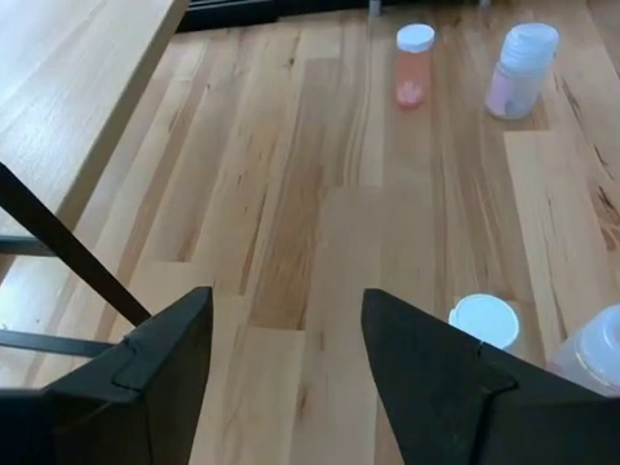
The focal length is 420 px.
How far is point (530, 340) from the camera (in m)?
0.23
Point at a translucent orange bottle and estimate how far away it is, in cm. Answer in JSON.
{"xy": [416, 34], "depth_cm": 30.9}
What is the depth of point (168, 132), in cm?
40.0
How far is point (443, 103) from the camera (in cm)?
34.5
